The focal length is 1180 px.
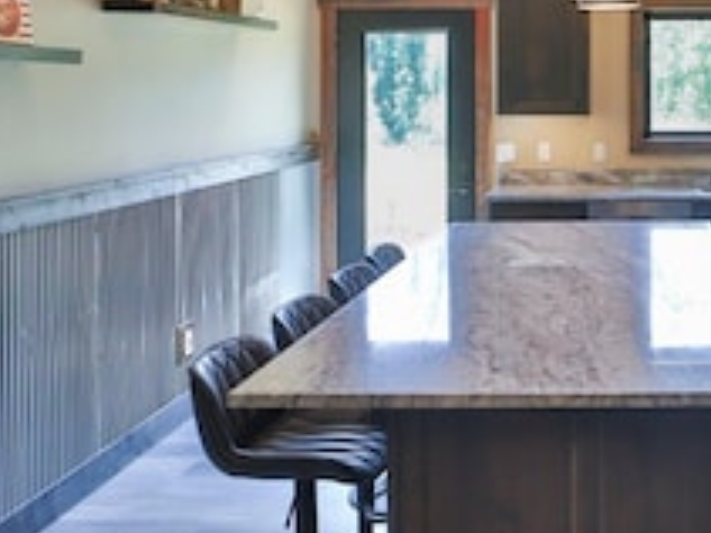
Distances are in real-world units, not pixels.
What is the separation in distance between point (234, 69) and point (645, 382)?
399 cm

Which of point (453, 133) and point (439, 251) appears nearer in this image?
point (439, 251)

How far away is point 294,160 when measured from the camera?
677 centimetres

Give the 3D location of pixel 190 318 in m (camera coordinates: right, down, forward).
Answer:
(-0.68, 0.21, 5.41)

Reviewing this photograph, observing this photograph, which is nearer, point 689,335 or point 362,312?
point 689,335

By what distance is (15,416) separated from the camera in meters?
4.01

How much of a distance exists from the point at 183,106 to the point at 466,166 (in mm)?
2242

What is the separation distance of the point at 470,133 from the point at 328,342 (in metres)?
4.40

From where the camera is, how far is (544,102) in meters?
6.64

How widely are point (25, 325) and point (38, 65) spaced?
826 mm

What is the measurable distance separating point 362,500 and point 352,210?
4016mm

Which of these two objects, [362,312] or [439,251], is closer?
[362,312]

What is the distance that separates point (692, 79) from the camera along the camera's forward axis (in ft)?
22.2

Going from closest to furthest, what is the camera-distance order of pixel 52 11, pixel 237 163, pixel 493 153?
pixel 52 11
pixel 237 163
pixel 493 153

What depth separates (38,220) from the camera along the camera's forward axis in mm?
4053

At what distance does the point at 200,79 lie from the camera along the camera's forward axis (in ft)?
17.8

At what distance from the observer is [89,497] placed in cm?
452

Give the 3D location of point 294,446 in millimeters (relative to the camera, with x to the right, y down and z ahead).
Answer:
(-128, 423, 2944)

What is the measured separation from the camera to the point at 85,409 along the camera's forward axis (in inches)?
177

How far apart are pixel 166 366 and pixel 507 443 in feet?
9.39

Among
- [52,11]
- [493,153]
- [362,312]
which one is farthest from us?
[493,153]

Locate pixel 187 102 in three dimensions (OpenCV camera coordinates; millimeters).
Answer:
(-690, -706, 5289)

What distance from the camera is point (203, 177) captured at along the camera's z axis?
5424mm
